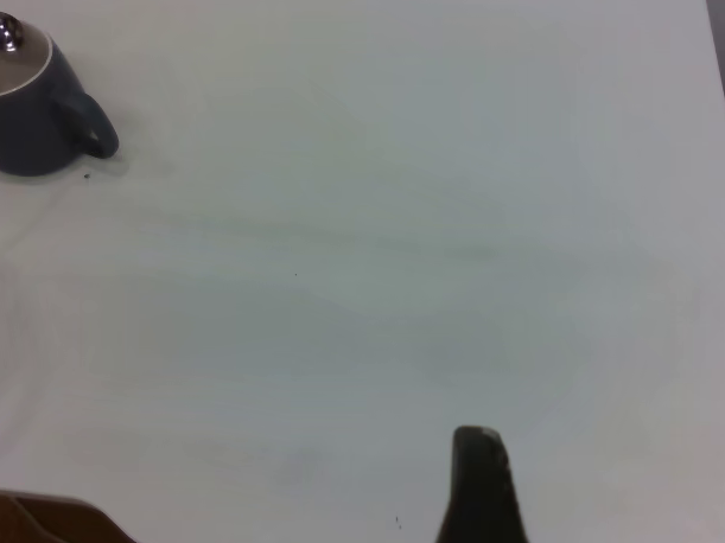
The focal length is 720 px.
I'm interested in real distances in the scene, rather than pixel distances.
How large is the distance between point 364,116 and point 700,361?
31.5 cm

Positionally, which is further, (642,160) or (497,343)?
(642,160)

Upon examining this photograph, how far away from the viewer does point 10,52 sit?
1.783 ft

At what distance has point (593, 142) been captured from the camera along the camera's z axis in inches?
23.23

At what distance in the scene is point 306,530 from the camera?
1.450ft

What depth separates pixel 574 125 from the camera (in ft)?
1.965

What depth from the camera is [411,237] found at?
0.545 m

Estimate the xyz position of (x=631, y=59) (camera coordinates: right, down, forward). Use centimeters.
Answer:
(23.3, -18.4, 63.4)

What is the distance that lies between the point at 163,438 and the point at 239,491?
0.062m

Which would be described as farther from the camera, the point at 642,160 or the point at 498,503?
the point at 642,160

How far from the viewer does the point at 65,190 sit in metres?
0.563

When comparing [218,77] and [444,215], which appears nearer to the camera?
[444,215]

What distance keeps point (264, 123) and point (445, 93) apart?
0.155 metres

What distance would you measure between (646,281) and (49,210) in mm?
448

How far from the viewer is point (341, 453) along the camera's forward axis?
18.31 inches

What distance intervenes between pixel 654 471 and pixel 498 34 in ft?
1.281

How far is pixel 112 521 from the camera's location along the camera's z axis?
1.461ft

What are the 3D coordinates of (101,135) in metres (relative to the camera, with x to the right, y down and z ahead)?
(-0.195, -0.102, 0.545)

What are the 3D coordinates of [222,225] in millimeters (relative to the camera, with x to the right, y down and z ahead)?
(-106, -35, 548)

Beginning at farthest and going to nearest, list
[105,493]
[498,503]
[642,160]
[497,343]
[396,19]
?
[396,19]
[642,160]
[497,343]
[105,493]
[498,503]

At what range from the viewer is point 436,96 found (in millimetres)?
613

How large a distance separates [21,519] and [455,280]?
0.324m

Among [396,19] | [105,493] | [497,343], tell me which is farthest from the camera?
[396,19]
